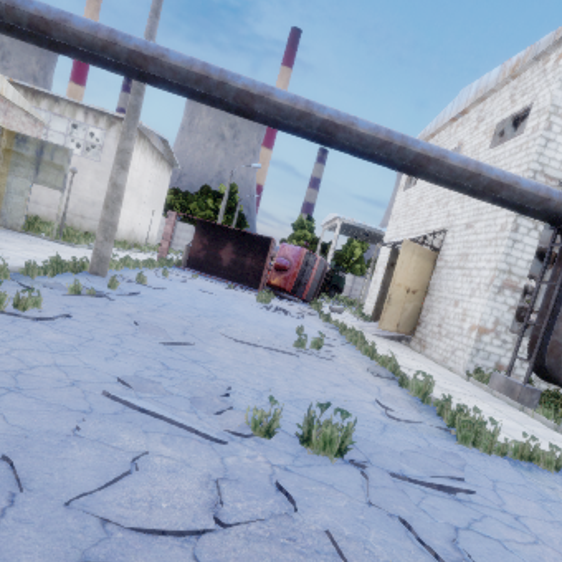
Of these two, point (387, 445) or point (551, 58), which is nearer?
point (387, 445)

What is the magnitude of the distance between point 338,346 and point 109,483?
11.8 meters

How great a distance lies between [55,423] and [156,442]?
0.79m

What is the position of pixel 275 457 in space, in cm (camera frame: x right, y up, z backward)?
(-5, -166, -481)

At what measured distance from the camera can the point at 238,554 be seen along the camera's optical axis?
2969 mm

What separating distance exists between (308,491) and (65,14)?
444 inches

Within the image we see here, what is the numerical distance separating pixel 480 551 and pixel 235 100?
417 inches

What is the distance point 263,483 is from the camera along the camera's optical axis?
4134 mm

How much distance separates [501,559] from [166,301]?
12.1 metres

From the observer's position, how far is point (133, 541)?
2900 mm

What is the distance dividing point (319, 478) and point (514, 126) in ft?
85.0

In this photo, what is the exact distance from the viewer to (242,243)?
32.3 meters

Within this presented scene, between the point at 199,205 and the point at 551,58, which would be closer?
the point at 551,58

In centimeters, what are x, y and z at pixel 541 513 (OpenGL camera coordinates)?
(273, -244, -498)

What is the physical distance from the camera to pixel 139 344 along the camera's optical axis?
327 inches

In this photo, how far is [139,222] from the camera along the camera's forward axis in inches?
1789

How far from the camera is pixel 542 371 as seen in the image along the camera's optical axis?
1356 centimetres

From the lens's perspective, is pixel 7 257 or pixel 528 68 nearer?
pixel 7 257

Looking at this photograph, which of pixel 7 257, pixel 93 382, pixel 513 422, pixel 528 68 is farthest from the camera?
pixel 528 68

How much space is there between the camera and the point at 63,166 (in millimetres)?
23903

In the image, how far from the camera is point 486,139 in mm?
21608

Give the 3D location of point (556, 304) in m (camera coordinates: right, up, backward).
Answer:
(7.41, -0.65, -13.48)

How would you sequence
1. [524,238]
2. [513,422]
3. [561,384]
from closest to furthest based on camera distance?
[513,422], [561,384], [524,238]
